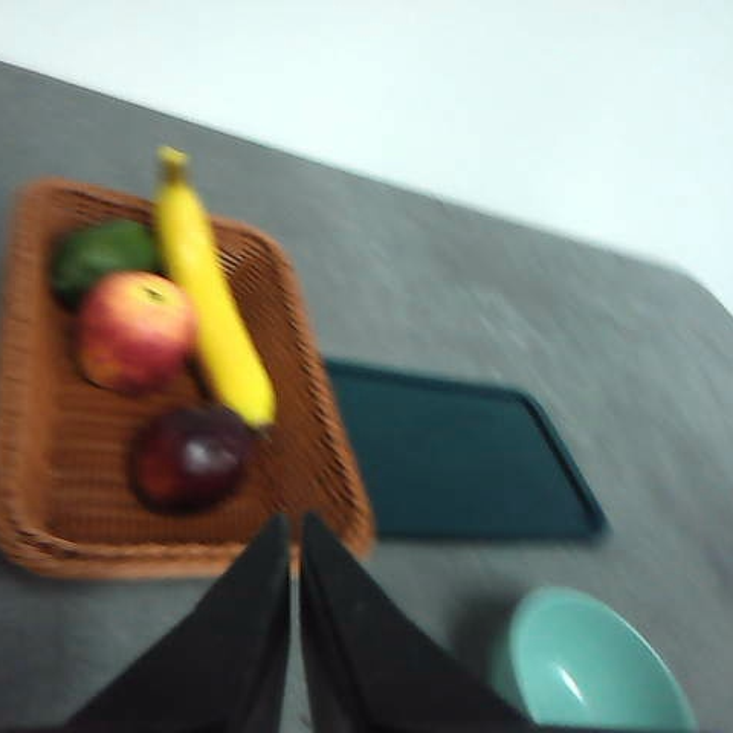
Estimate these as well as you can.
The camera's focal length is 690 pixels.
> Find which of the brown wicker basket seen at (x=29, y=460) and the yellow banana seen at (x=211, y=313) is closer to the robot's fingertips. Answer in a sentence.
Checking the brown wicker basket seen at (x=29, y=460) against the yellow banana seen at (x=211, y=313), the one nearer my gripper is the brown wicker basket.
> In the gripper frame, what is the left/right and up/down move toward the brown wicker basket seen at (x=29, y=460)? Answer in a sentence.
The sideways and vertical offset from the gripper's axis to the brown wicker basket seen at (x=29, y=460) is 12.9 centimetres left and 8.8 centimetres down.
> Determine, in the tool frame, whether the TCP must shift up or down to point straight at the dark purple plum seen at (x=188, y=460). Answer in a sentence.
For pointing at the dark purple plum seen at (x=188, y=460), the required vertical shift in the gripper frame is down.
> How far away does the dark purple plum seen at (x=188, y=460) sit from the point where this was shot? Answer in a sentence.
Relative to the camera, the dark purple plum seen at (x=188, y=460) sits at a depth of 35.2 centimetres.
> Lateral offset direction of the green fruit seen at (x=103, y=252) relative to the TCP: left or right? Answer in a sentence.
With respect to the fingers, the green fruit seen at (x=103, y=252) is located on the left.
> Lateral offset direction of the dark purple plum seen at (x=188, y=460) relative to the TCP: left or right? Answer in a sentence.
The lateral correction needed for the dark purple plum seen at (x=188, y=460) is to the left.
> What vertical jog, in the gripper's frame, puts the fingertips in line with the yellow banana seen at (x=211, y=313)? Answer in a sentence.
For the arm to point straight at the yellow banana seen at (x=211, y=313), its up/down shift in the end effector's frame is 5.4 centimetres down.
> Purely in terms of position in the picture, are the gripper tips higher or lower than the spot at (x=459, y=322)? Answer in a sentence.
The gripper tips are lower in the picture.
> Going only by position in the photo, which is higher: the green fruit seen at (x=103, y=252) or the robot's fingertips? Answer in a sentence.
The green fruit seen at (x=103, y=252) is higher in the photo.
